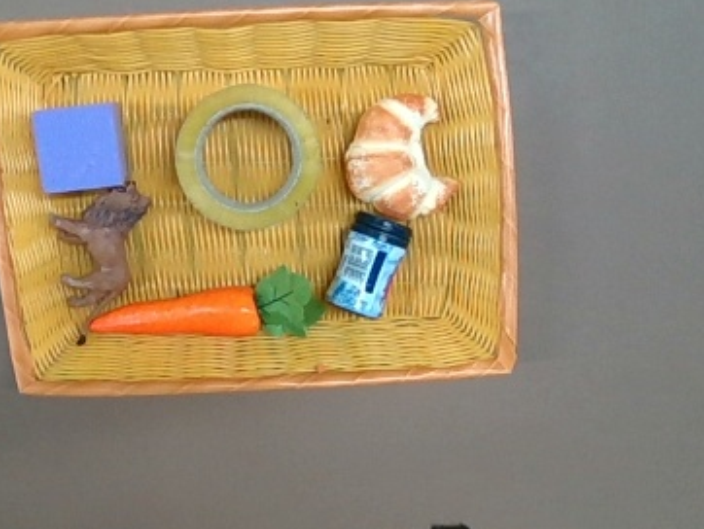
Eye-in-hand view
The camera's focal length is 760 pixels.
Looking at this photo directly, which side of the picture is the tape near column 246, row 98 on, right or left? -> left
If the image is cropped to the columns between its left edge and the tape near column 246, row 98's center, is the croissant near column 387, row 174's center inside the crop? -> no
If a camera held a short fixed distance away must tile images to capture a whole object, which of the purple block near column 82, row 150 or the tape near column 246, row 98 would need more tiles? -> the tape
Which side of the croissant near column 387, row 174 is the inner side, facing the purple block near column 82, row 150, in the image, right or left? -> left
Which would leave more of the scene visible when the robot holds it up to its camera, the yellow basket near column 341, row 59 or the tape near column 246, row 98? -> the tape
